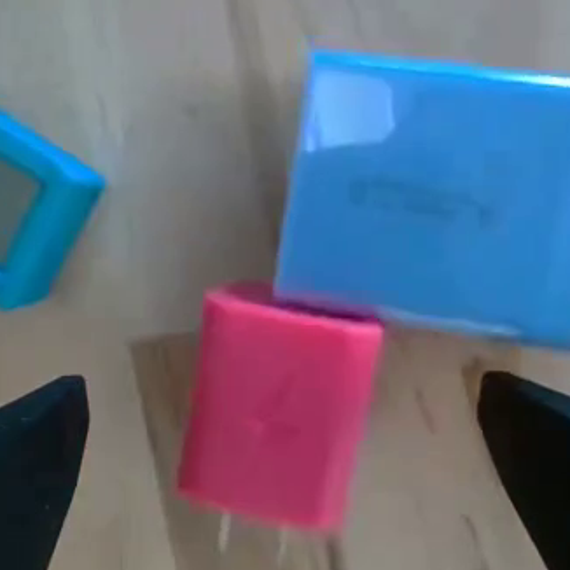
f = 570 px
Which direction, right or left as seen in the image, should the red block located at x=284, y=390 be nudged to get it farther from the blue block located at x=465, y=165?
left
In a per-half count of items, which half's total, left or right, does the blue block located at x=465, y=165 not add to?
left
